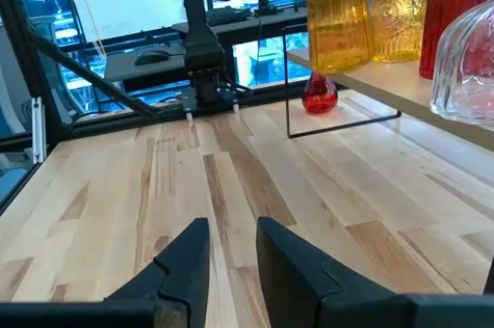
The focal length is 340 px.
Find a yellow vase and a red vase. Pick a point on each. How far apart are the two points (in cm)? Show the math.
Yellow vase: at (338, 16), depth ~ 34.2 cm
Red vase: at (320, 94), depth ~ 66.0 cm
Gap in the image plane ~ 9.4 cm
Depth gap = 66.0 - 34.2 = 31.8 cm
Total distance = sqrt(gap in the image plane**2 + depth gap**2) = sqrt(9.4**2 + 31.8**2) = 33.2 cm
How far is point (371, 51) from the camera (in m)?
0.36
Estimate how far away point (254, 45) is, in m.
1.14
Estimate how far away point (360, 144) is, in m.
0.52
